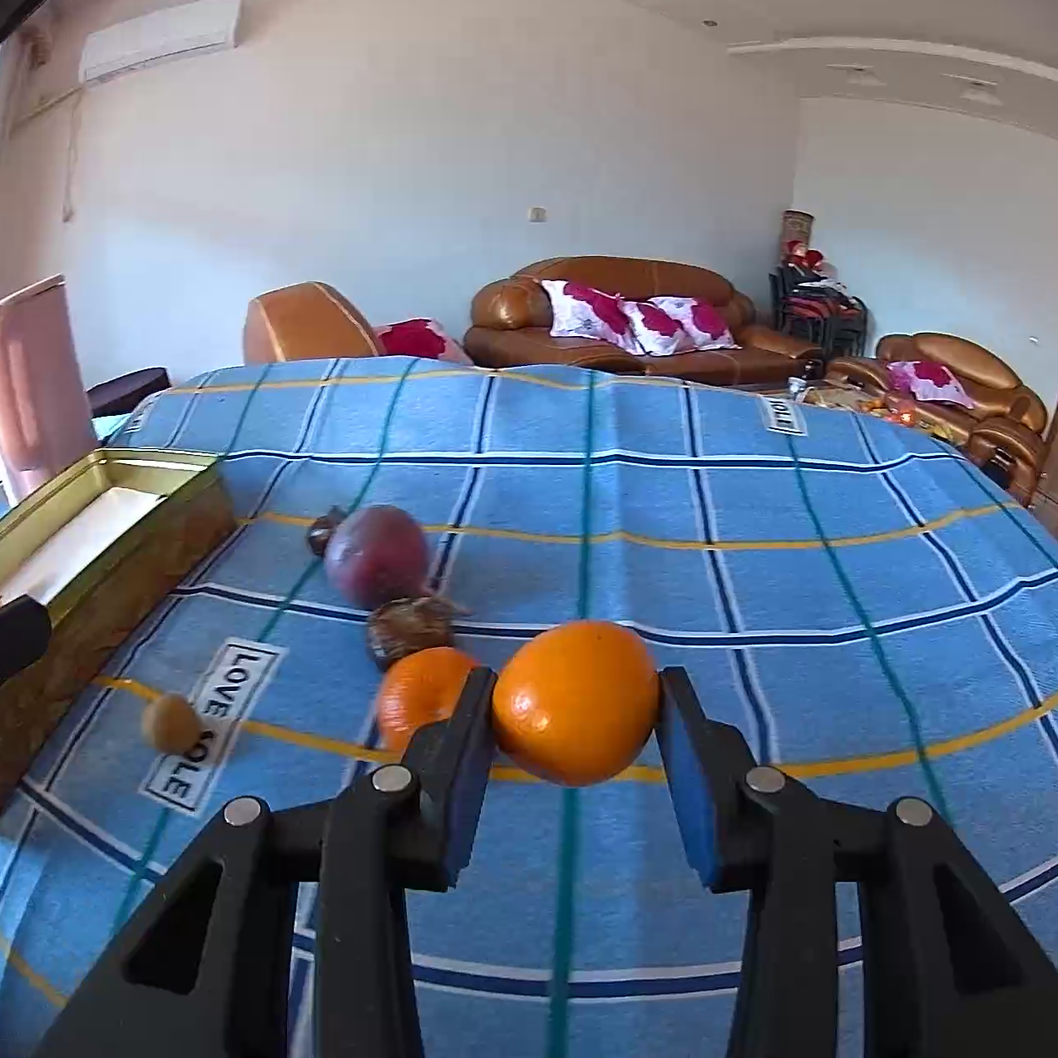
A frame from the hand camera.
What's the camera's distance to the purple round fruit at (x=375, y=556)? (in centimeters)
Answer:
About 22.0 cm.
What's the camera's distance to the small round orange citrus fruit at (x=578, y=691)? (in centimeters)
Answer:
About 9.9 cm.
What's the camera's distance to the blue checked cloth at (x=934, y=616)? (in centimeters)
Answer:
About 23.4 cm.
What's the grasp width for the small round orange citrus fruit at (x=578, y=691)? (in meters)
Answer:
About 0.034 m, judging by the image.
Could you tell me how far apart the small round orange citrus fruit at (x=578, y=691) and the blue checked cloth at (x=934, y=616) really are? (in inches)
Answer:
About 9.6 in, straight-line.
